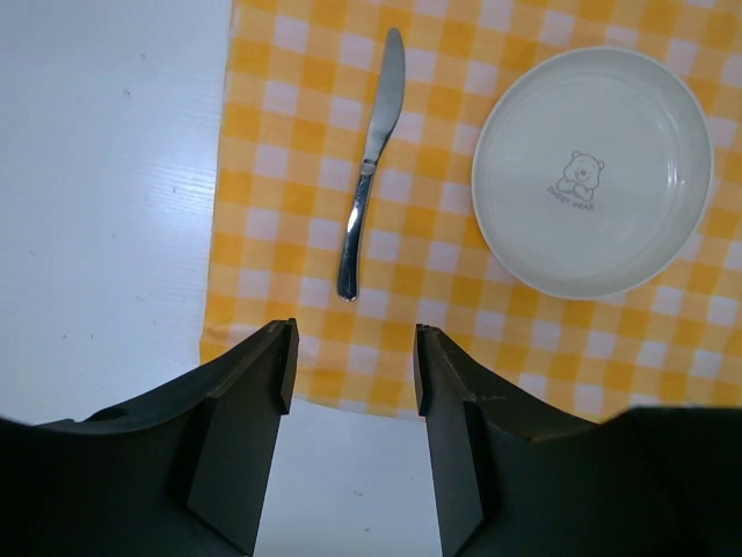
Dragging the plate at 594,168 to the right in the image: away from the centre or toward the centre?
=> Away from the centre
Drag the plate at 594,168 horizontally toward the nearest side edge of the frame. Which of its sides is at the front, left or right?
=> Right
